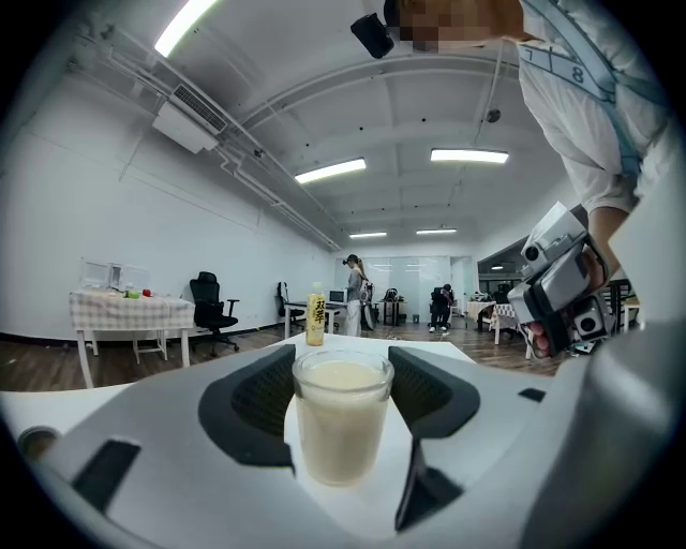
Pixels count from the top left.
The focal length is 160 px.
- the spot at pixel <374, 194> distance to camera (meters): 4.27
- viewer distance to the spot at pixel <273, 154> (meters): 2.76
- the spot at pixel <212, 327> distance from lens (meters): 1.75
